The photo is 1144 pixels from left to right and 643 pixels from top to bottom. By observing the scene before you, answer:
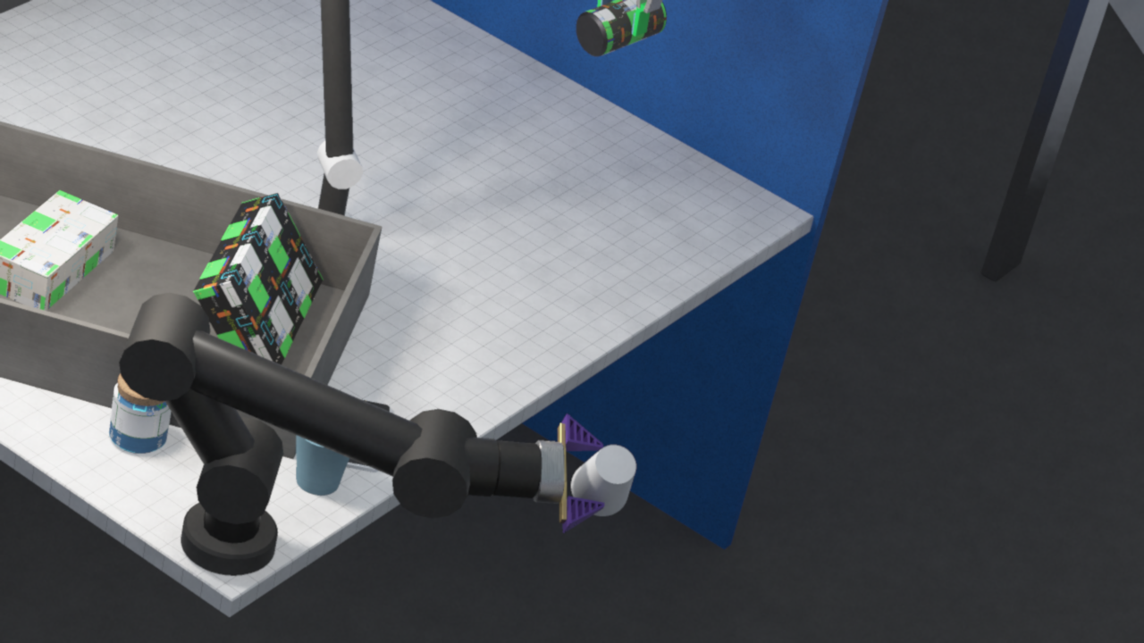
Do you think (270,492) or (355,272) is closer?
(270,492)

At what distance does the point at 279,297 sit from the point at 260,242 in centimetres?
7.9

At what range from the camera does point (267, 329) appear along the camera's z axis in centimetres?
415.7

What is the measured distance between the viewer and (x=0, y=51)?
4723 mm

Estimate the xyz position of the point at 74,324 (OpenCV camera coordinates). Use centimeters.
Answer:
(-64.1, 0.4, 401.9)

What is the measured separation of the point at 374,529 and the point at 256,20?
0.839 metres

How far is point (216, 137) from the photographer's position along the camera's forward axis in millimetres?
4647

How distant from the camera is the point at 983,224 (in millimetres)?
6139

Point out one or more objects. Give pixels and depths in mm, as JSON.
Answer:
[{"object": "can", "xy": [615, 27], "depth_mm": 4379}, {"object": "box", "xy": [54, 250], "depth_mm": 4229}]

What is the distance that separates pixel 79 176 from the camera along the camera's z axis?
4.371 metres

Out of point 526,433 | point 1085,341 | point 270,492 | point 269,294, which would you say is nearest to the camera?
point 270,492

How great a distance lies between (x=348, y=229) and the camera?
14.208ft

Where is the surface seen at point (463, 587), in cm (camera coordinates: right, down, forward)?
(-17.3, 42.4, 496.5)

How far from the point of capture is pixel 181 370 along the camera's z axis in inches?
145.50

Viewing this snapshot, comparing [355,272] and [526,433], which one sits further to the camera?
[526,433]

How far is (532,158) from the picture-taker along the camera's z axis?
15.634 ft

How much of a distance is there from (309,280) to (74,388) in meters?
0.395

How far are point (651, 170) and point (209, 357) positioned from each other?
1260 millimetres
